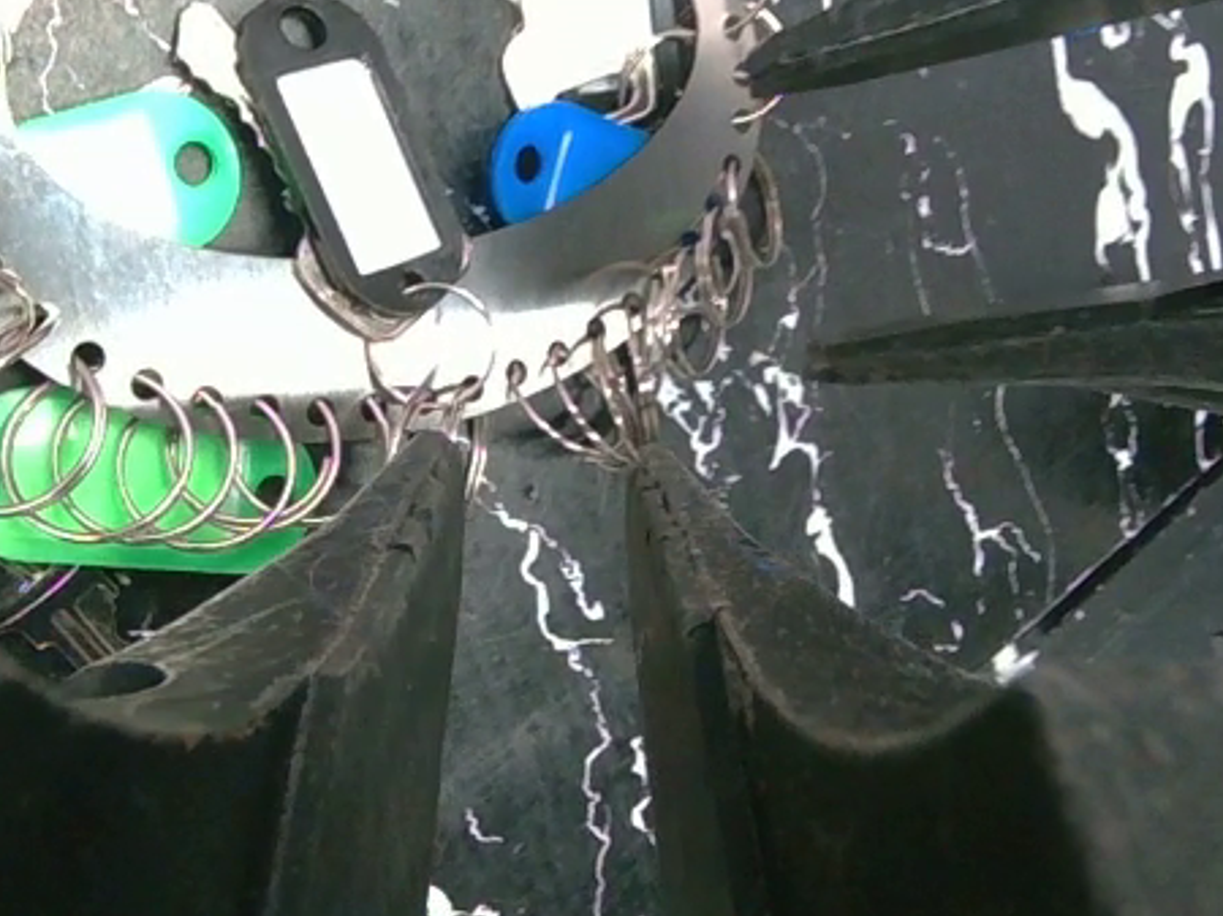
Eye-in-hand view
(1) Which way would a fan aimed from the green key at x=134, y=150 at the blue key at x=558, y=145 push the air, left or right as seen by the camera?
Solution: Right
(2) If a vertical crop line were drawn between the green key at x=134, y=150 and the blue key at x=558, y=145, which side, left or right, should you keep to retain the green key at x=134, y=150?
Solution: Left
